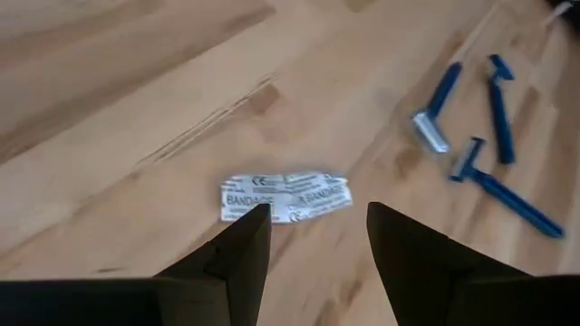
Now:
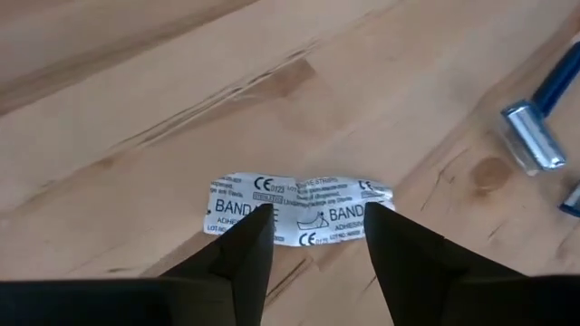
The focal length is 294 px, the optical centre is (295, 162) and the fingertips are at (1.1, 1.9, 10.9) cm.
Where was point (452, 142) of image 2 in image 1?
[380, 140]
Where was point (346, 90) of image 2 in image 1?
[304, 106]
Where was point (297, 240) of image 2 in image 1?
[288, 218]
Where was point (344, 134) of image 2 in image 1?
[307, 140]
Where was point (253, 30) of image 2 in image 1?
[229, 63]
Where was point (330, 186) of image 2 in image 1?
[305, 177]
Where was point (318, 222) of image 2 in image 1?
[300, 203]
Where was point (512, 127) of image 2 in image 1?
[417, 126]
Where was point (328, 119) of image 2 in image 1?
[294, 129]
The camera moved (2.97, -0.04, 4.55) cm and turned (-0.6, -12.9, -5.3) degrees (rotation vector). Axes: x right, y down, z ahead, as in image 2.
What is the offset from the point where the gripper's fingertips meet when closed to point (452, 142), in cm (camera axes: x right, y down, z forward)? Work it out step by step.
Same point in image 1: (380, 140)
Lens distortion: small
Corrected for the turn = (380, 140) rotated by (0.6, 12.9, 5.3) degrees = (460, 147)
Parallax in x = 460 - 452 = 8 px, too small to triangulate
Depth by eye ~ 15.7 cm
Right of the camera = (x - centre x) * depth / focal length = (452 - 295) * 15.7 / 294 = 8.4 cm
Down from the camera = (y - centre y) * depth / focal length = (142 - 162) * 15.7 / 294 = -1.1 cm
Offset = (right, down, depth) - fingertips = (8.4, -1.1, 15.7) - (1.1, 1.9, 10.9) = (7.3, -3.0, 4.8) cm
Would closing now pinch that exact spot? no
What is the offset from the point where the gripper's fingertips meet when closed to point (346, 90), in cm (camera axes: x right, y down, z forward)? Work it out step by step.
Same point in image 1: (304, 106)
Lens distortion: small
Corrected for the turn = (304, 106) rotated by (0.6, 12.9, 5.3) degrees = (377, 105)
Parallax in x = 377 - 346 = 31 px
Pixels from centre = 377 - 295 = 82 px
Depth = (focal length * move right - pixels from centre * move ahead) / parallax = (294 * 2.97 - 82 * 4.55) / 31 = (873.18 - 373.1) / 31 = 500.08 / 31 = 16.1 cm
Right of the camera = (x - centre x) * depth / focal length = (346 - 295) * 16.1 / 294 = 2.8 cm
Down from the camera = (y - centre y) * depth / focal length = (90 - 162) * 16.1 / 294 = -3.9 cm
Offset = (right, down, depth) - fingertips = (2.8, -3.9, 16.1) - (1.1, 1.9, 10.9) = (1.7, -5.8, 5.2) cm
Would closing now pinch that exact spot? no
